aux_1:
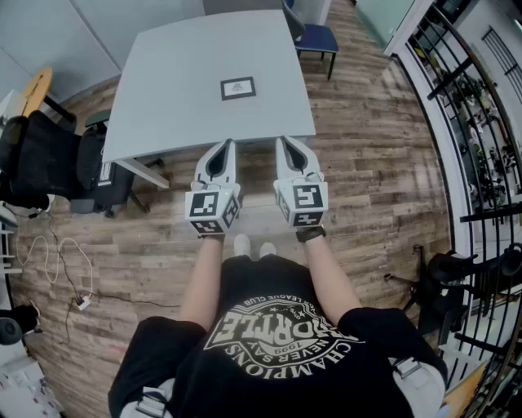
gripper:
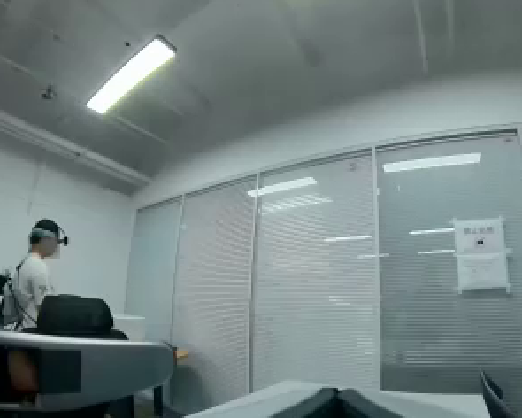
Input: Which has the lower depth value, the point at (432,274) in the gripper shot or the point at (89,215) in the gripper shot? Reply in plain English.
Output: Measured from the camera, the closer of the point at (432,274) in the gripper shot and the point at (89,215) in the gripper shot is the point at (432,274) in the gripper shot.
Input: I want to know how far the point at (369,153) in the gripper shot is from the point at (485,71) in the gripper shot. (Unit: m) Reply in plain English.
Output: The vector from the point at (369,153) in the gripper shot to the point at (485,71) in the gripper shot has a length of 1.25 meters.
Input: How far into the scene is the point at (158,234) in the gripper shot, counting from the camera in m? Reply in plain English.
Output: Looking through the camera, the point at (158,234) in the gripper shot is about 3.33 meters away.
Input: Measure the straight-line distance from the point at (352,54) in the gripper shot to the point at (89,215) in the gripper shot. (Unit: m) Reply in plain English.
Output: Going straight from the point at (352,54) in the gripper shot to the point at (89,215) in the gripper shot covers 3.60 meters.
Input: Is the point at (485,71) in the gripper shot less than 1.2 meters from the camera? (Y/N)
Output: N
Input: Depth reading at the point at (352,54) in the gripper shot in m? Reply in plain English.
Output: The range from the camera to the point at (352,54) in the gripper shot is 2.48 meters.
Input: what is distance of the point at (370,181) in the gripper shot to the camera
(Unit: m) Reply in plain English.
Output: The distance between the lens and the point at (370,181) in the gripper shot is 1.93 meters.
